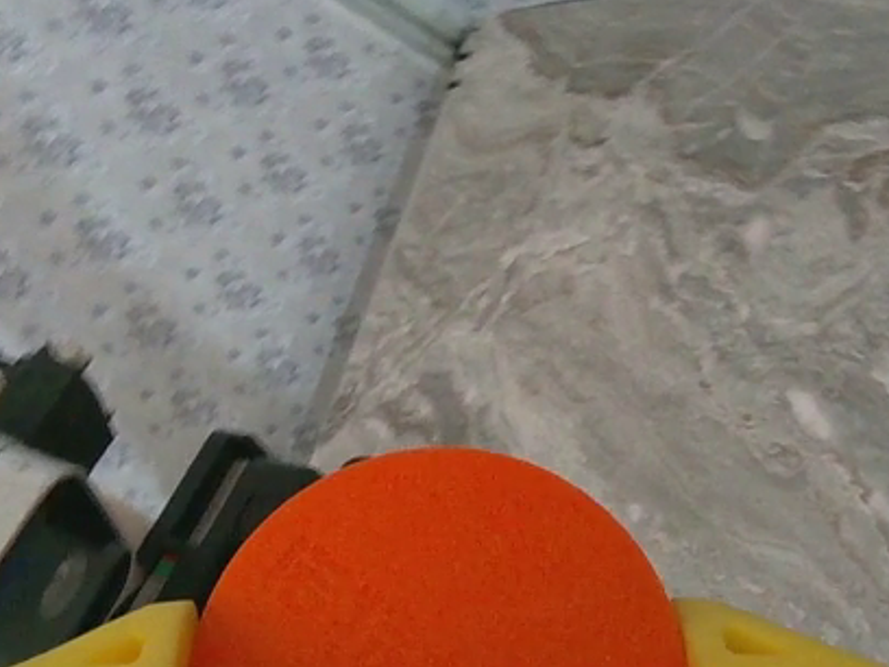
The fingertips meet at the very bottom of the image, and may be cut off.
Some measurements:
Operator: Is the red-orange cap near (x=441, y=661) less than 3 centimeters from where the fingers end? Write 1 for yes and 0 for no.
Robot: 1
